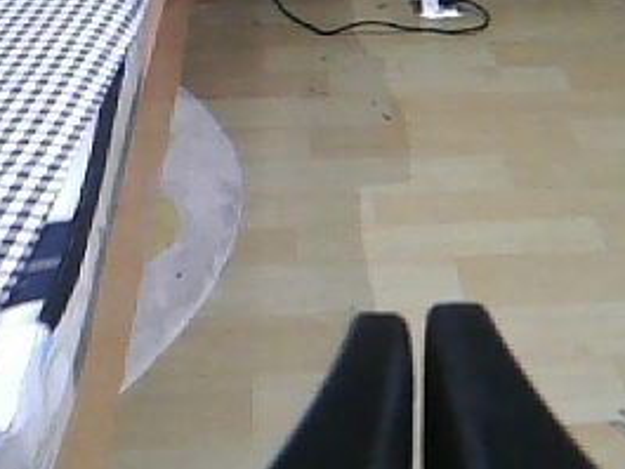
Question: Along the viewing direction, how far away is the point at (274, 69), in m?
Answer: Depth: 2.414 m.

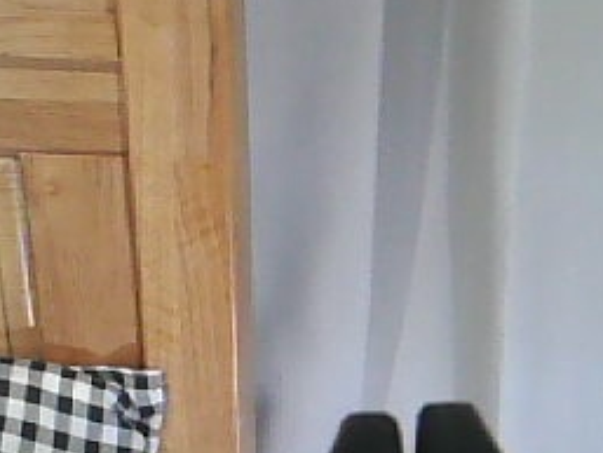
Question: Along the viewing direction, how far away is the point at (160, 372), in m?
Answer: Depth: 0.755 m.

